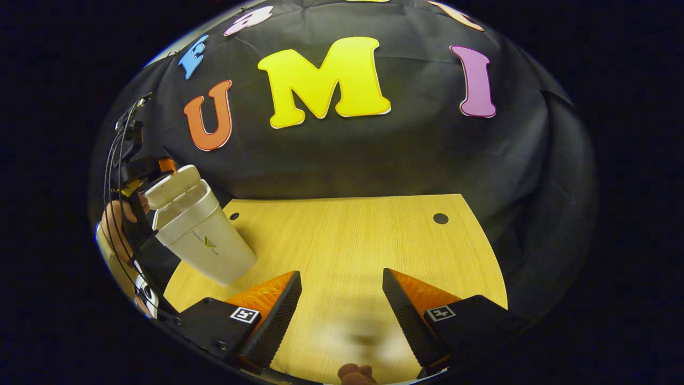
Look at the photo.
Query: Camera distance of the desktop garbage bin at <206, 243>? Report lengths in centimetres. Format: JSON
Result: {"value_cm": 31.1}
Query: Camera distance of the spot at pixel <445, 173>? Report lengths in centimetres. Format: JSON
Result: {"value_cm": 53.3}
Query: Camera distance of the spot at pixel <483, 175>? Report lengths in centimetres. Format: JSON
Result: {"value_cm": 48.7}
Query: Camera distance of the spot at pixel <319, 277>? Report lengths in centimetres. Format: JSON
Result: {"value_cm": 40.5}
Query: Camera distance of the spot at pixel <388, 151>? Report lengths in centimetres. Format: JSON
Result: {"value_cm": 49.7}
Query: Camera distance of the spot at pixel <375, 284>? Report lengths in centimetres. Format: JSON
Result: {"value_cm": 36.8}
